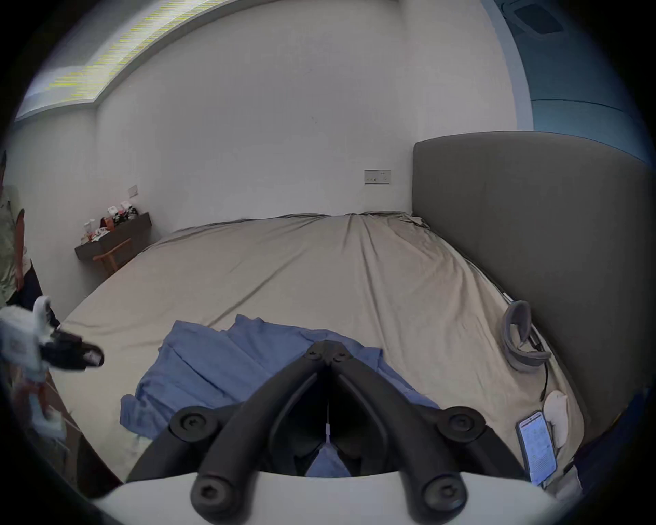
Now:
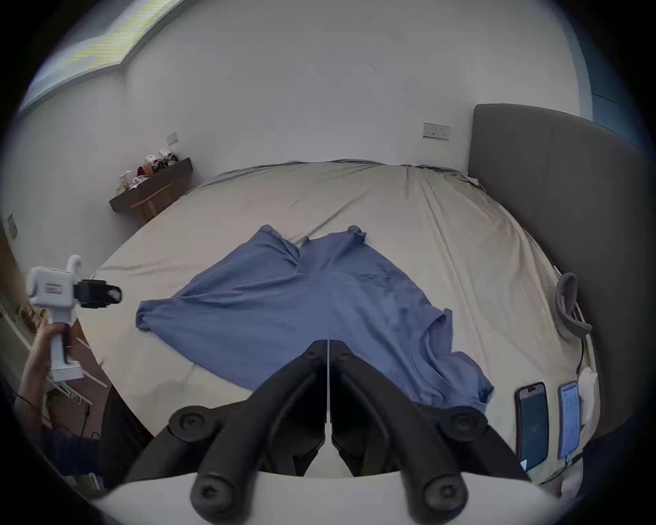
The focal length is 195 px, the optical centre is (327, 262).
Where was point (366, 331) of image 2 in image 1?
hidden
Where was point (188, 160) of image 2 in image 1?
[147, 215]
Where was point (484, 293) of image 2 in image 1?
[413, 346]
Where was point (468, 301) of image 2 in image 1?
[394, 357]
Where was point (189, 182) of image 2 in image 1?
[148, 237]
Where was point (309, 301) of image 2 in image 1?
[236, 370]
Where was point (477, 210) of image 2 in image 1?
[417, 252]
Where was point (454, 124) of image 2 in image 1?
[395, 166]
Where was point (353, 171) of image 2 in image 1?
[297, 227]
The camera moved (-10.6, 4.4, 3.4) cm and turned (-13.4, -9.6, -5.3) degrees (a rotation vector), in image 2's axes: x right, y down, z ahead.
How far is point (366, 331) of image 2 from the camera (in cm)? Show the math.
Same point in image 1: hidden, so can't triangulate
Depth by eye: about 30.6 cm
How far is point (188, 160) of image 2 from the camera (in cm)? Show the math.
Same point in image 1: (147, 215)
Lens distortion: too large to triangulate
Depth by eye: about 132.8 cm
